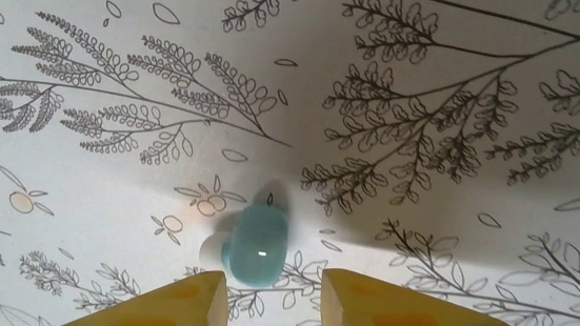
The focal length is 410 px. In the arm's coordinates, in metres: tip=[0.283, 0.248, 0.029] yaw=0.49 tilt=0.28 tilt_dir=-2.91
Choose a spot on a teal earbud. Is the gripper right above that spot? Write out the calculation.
Teal earbud: at (258, 243)
Spot straight below the gripper: (282, 267)
Gap right in the picture ≈ -0.006 m
Gap up in the picture ≈ 0.006 m
Picture right, in the arm's axes = (cos(yaw), sin(yaw)) = (cos(0.49), sin(0.49)) = (0.882, 0.471)
Picture up, in the arm's axes = (-sin(yaw), cos(yaw)) = (-0.471, 0.882)
Move = gap right × picture right + gap up × picture up = -0.006 × (0.882, 0.471) + 0.006 × (-0.471, 0.882) = (-0.008, 0.002) m
Goal = tip + move = (0.283, 0.248) + (-0.008, 0.002) = (0.275, 0.250) m
Length of the move = √((-0.008)² + 0.002²) = 0.008 m
Lined up (within 0.02 m)? 0.008 < 0.02, so yes
